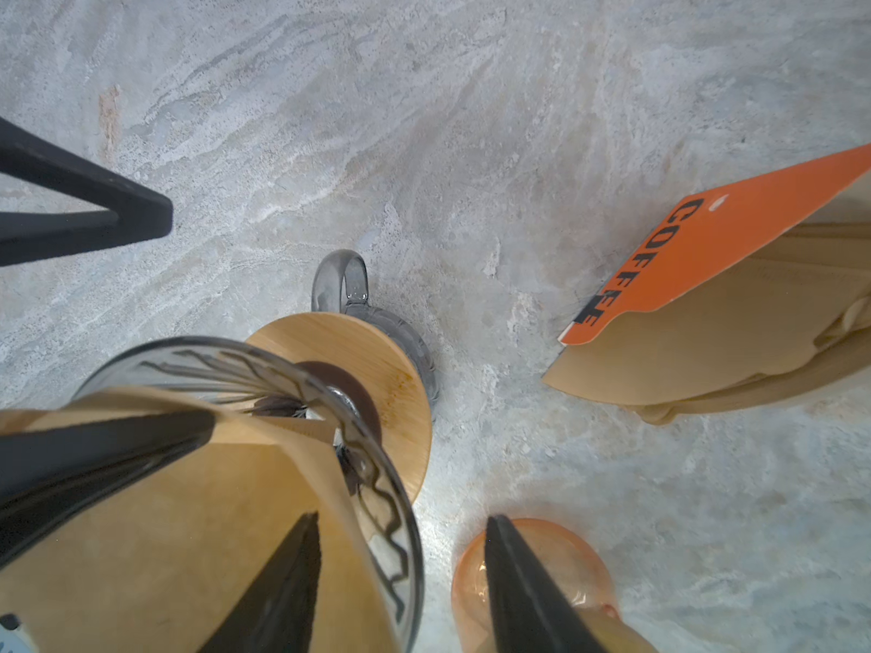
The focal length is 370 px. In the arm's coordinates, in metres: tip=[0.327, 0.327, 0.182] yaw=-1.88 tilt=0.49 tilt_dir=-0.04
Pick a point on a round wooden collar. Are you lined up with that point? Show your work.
Round wooden collar: pixel (394, 396)
Going straight down, the gripper lands at: (419, 455)
Offset right in the picture ≈ -0.011 m
Offset up in the picture ≈ 0.024 m
Picture right, in the arm's axes = (cos(yaw), sin(yaw)) = (cos(-1.88), sin(-1.88)) = (-0.304, -0.953)
Picture up, in the arm's axes = (-sin(yaw), cos(yaw)) = (0.953, -0.304)
Move = offset right * picture right + offset up * picture up = -0.011 * (-0.304, -0.953) + 0.024 * (0.953, -0.304) = (0.026, 0.003) m
Goal = tip + move = (0.327, 0.327) + (0.026, 0.003) = (0.353, 0.330) m
Distance to move = sqrt(0.026^2 + 0.003^2) = 0.026 m
Lined up (within 0.02 m)? 0.026 >= 0.02, so no
